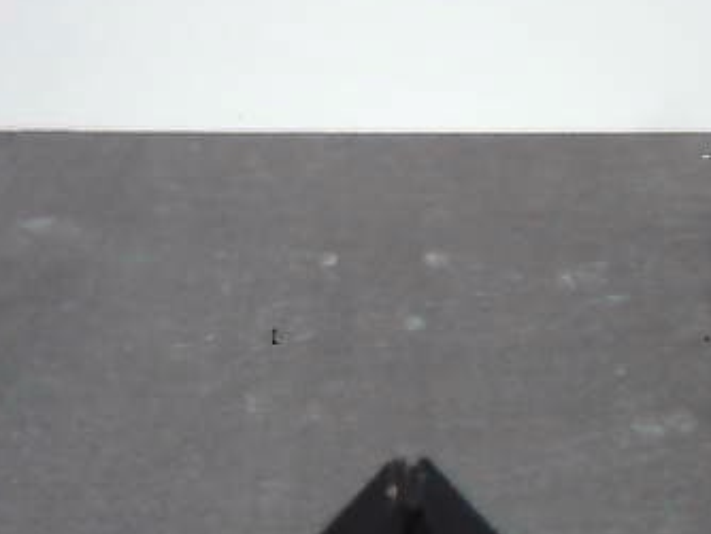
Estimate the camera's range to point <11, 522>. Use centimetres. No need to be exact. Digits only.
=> 41
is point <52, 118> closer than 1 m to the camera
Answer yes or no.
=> yes
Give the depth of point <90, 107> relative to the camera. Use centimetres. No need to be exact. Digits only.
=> 75
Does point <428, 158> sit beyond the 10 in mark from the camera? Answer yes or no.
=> yes
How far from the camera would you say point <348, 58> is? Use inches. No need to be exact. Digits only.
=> 29
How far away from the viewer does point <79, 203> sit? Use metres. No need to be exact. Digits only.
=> 0.66
